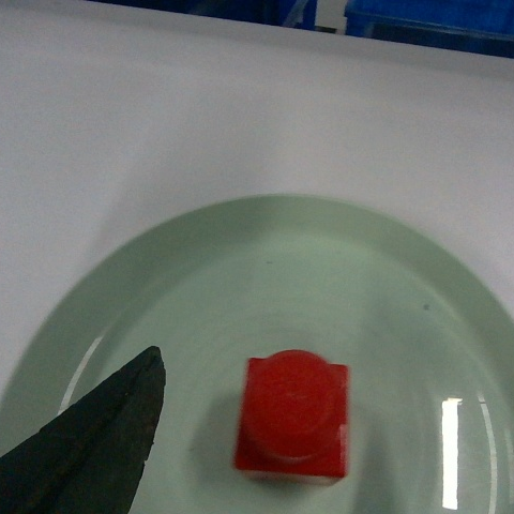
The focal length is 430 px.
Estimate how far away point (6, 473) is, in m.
0.062
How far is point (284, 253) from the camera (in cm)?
18.4
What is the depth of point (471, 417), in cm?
15.0
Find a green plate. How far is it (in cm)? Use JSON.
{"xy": [168, 299], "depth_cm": 17.0}
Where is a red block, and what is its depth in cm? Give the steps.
Pixel: (291, 416)
Endpoints: (240, 408), (348, 421)
Apparent size = √((348 - 240)² + (421 - 408)²) = 109 px
Real size ≈ 2.7 cm
Depth = focal length · real size / apparent size = 430 · 2.7 / 109 = 10.7 cm
